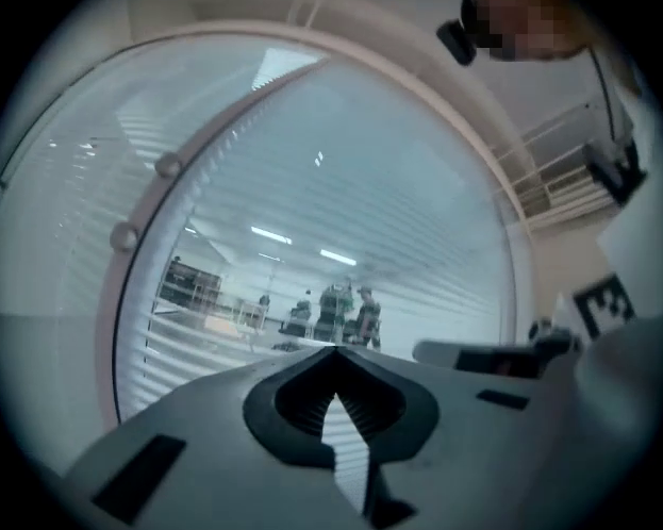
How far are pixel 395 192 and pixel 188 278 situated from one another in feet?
1.222

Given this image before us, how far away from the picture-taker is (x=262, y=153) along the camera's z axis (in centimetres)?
21.6

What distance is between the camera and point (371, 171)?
0.290 meters

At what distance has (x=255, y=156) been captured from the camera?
0.693ft

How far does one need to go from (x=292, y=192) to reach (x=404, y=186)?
0.249 m

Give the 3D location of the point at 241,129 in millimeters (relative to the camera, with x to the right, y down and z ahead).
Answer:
(-150, -225, 198)

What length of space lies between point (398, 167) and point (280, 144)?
10.28 inches

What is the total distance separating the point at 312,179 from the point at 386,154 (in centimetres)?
21.4

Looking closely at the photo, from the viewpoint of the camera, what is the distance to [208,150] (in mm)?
166

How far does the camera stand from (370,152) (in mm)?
302

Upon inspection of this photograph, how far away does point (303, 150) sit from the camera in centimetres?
24.4

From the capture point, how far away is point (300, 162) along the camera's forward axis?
238 mm

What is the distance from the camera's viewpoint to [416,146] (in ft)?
1.248

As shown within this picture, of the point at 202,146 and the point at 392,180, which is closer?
the point at 202,146

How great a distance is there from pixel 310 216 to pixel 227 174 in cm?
13.9

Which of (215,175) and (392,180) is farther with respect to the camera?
(392,180)

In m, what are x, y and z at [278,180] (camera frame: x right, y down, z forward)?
(-0.080, -0.128, 0.219)

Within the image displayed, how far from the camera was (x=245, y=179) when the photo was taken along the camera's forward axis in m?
0.200

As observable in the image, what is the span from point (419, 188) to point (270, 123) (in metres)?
0.347

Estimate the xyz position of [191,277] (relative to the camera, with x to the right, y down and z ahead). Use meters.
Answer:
(-0.161, 0.014, 0.150)
